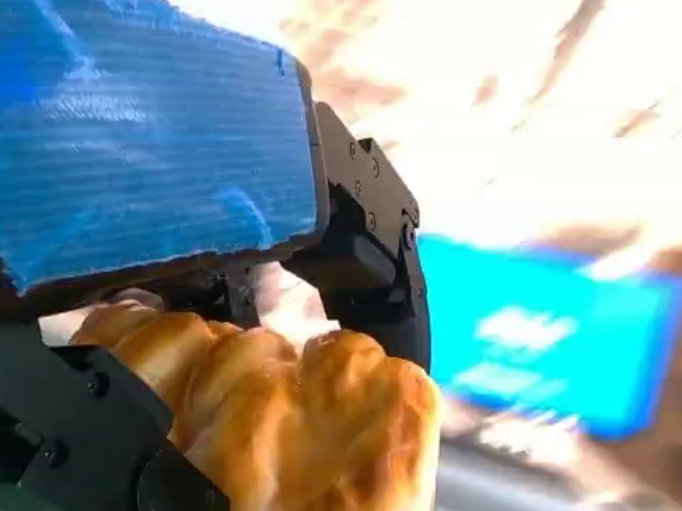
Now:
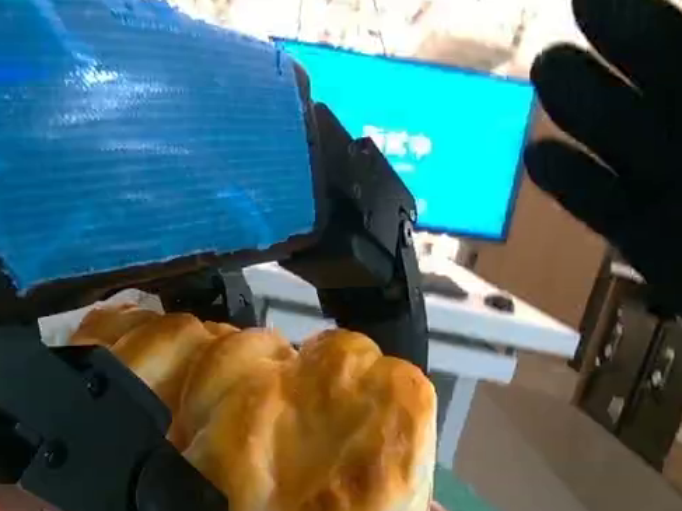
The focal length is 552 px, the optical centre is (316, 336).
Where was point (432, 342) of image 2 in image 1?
out of view
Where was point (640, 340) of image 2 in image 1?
out of view
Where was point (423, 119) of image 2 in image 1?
[541, 311]
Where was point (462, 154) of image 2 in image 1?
[581, 349]
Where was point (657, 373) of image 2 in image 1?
out of view
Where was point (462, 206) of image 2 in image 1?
[579, 400]
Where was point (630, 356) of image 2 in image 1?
out of view
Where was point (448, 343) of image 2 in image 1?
out of view
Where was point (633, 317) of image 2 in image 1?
out of view
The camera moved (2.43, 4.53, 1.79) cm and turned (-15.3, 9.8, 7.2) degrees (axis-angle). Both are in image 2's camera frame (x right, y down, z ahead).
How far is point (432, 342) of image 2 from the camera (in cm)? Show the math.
In image 1: out of view, so can't triangulate
Depth by eye ≈ 110.1 cm
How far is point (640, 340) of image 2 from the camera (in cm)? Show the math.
In image 1: out of view, so can't triangulate
Depth by eye ≈ 273.1 cm
